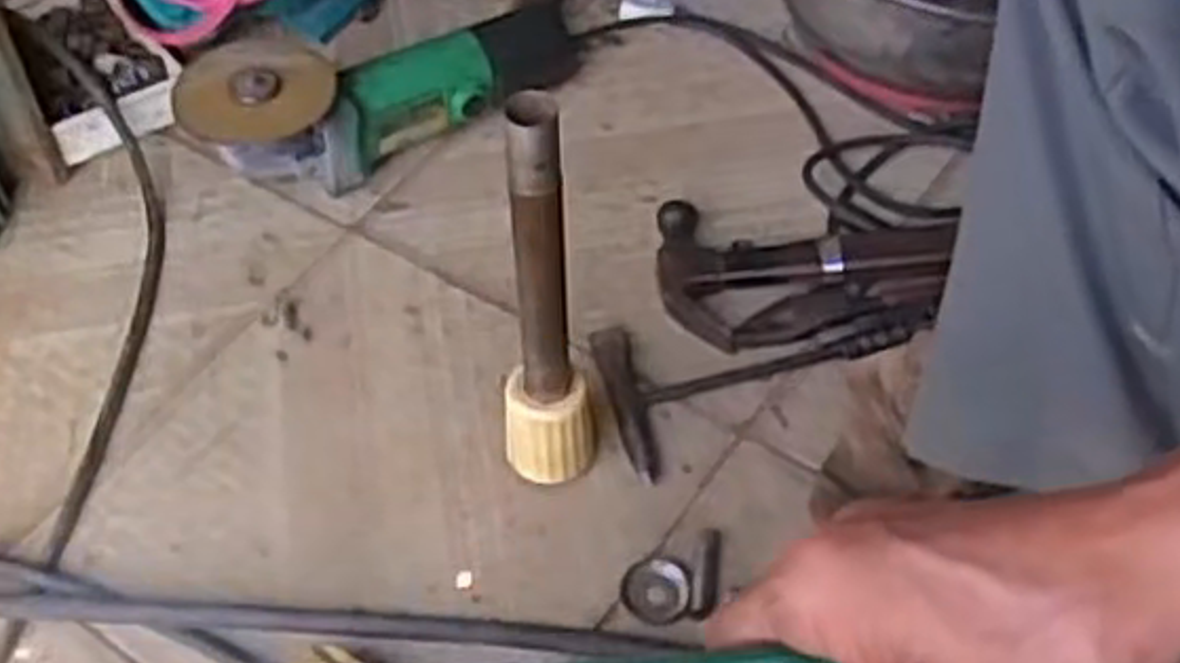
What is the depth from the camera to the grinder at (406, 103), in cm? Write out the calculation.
Edge pixels: (178, 123), (586, 56)
Physical size parallel to the image plane ≈ 27.6 cm
Apparent size = √((586 - 178)² + (123 - 56)²) = 413 px
Focal length ≈ 1400 px
Depth = focal length · physical size / apparent size = 1400 · 27.6 / 413 = 93.6 cm
